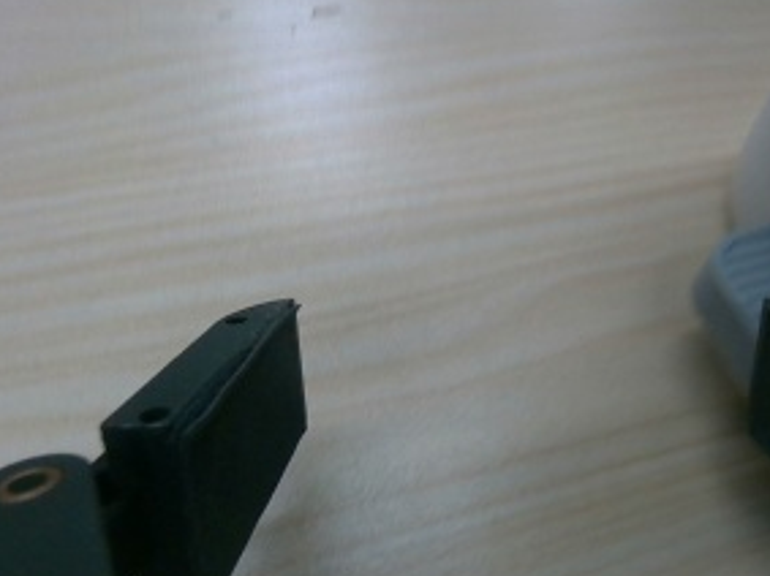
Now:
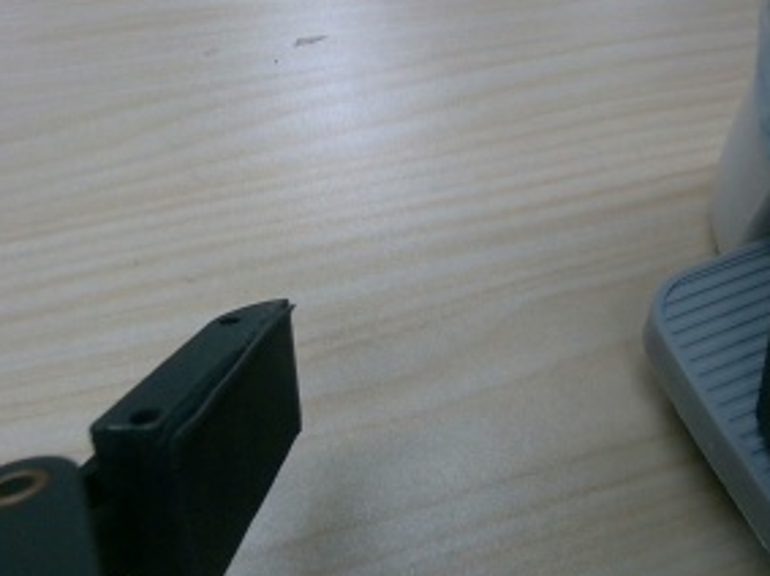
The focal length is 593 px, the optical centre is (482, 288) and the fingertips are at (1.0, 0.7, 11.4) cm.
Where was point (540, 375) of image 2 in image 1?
[574, 350]
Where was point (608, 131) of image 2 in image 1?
[625, 120]
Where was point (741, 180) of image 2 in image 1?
out of view
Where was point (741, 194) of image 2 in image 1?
[769, 184]
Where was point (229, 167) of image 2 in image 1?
[250, 134]
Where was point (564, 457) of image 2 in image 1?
[601, 430]
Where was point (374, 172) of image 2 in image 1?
[395, 148]
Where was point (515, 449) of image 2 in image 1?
[547, 423]
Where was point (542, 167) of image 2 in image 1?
[563, 151]
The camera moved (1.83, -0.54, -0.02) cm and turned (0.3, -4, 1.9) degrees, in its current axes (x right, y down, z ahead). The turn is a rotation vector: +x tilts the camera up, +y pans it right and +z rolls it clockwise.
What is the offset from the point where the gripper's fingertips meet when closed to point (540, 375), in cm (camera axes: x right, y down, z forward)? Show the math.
In image 1: (574, 350)
Lens distortion: small
With the camera's turn undone = (574, 350) rotated by (-0.3, 4, -1.9) degrees = (619, 350)
Shift in x = 619 - 540 = 79 px
Pixels from centre = 619 - 482 = 137 px
Depth = (focal length * move right - pixels from centre * move ahead) / shift = (593 * 1.83 - 137 * (-0.02)) / 79 = (1085.19 - (-2.74)) / 79 = 1087.93 / 79 = 13.8 cm
Right of the camera = (x - centre x) * depth / focal length = (540 - 482) * 13.8 / 593 = 1.3 cm
Down from the camera = (y - centre y) * depth / focal length = (375 - 288) * 13.8 / 593 = 2.0 cm
From the fingertips = (right, down, depth) - fingertips = (1.3, 2.0, 13.8) - (1.0, 0.7, 11.4) = (0.3, 1.3, 2.4) cm
Is that point where the fingertips would close? no
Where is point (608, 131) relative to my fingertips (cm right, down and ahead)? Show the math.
In image 1: (625, 120)
Lens distortion: small
With the camera's turn undone = (625, 120) rotated by (-0.3, 4, -1.9) degrees = (664, 115)
Shift in x = 664 - 608 = 56 px
Pixels from centre = 664 - 482 = 182 px
Depth = (focal length * move right - pixels from centre * move ahead) / shift = (593 * 1.83 - 182 * (-0.02)) / 56 = (1085.19 - (-3.64)) / 56 = 1088.83 / 56 = 19.4 cm
Right of the camera = (x - centre x) * depth / focal length = (608 - 482) * 19.4 / 593 = 4.1 cm
Down from the camera = (y - centre y) * depth / focal length = (131 - 288) * 19.4 / 593 = -5.1 cm
From the fingertips = (right, down, depth) - fingertips = (4.1, -5.1, 19.4) - (1.0, 0.7, 11.4) = (3.1, -5.8, 8.0) cm
Is that point where the fingertips would close? no
